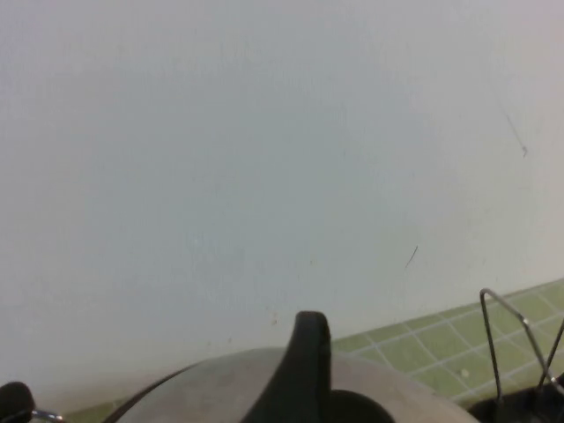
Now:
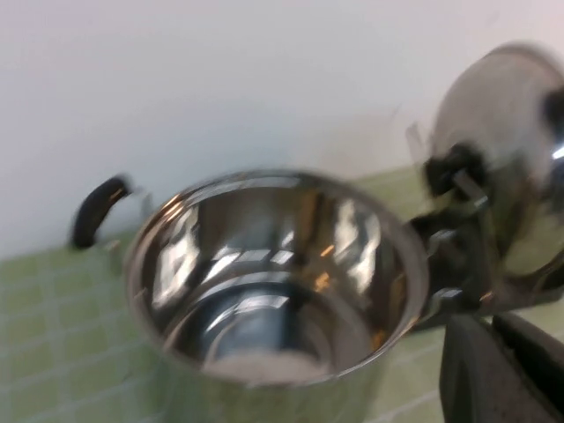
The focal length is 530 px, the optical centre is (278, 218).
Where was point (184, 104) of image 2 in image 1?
[141, 246]
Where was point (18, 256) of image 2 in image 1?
out of view
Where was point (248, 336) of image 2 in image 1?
out of view
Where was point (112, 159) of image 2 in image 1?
[23, 326]
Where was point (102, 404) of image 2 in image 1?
out of view
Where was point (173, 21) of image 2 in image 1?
[133, 133]
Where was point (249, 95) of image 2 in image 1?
[234, 233]
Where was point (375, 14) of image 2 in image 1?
[403, 134]
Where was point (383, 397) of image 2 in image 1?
out of view
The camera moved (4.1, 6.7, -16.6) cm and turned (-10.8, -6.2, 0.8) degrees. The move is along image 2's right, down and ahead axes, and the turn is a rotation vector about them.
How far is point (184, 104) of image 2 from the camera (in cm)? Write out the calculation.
In image 1: (141, 246)
Lens distortion: small
With the camera's turn undone = (141, 246) rotated by (10.8, 6.2, -0.8) degrees = (200, 148)
Disparity in y = 148 - 104 = 44 px
Pixels from centre = 148 - 218 = -70 px
Depth = (focal length * move down - pixels from centre * move ahead) / disparity = (530 * 6.7 - (-70) * (-16.6)) / 44 = (3551 - 1162) / 44 = 2389 / 44 = 54.3 cm
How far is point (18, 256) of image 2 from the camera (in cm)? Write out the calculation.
In image 1: out of view, so can't triangulate
Depth ~ 61.0 cm
